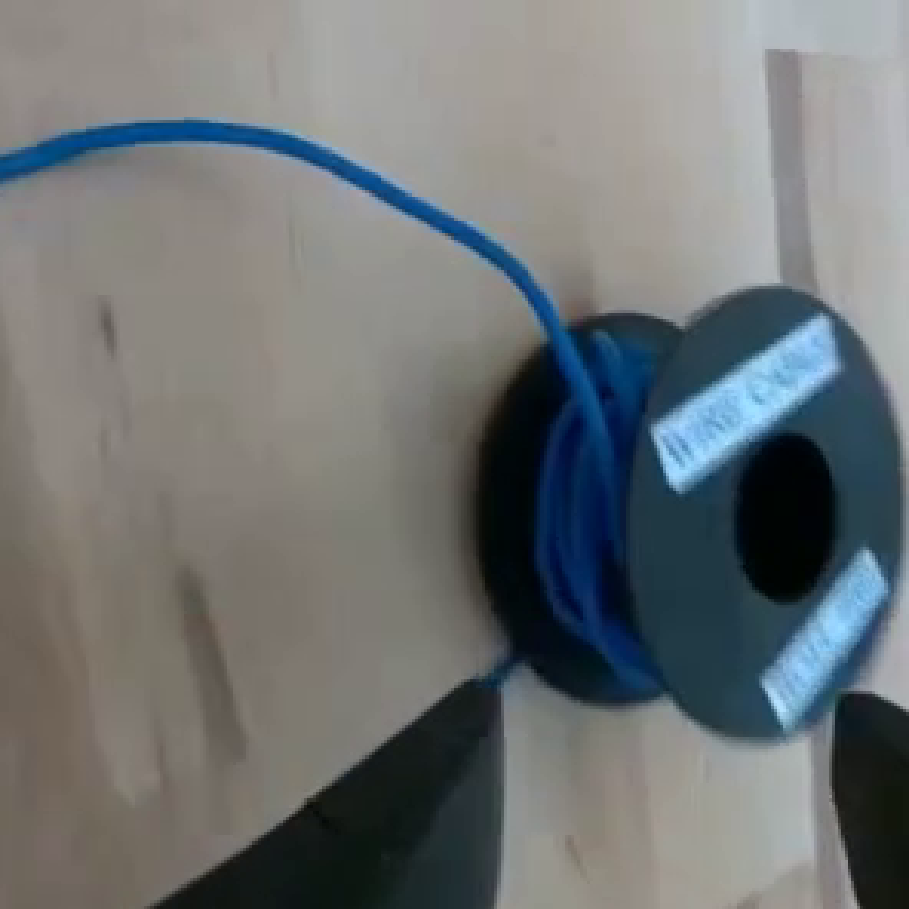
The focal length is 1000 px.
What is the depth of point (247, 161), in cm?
12.8
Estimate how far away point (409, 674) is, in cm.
15.2
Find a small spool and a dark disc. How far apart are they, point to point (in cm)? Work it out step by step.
Small spool: pixel (766, 495), depth ~ 15.3 cm
Dark disc: pixel (554, 649), depth ~ 16.0 cm
Offset in the image plane ~ 4.1 cm
Depth offset = 16.0 - 15.3 = 0.7 cm
Total distance = sqrt(offset in the image plane**2 + depth offset**2) = sqrt(4.1**2 + 0.7**2) = 4.2 cm
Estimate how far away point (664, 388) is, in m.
0.129
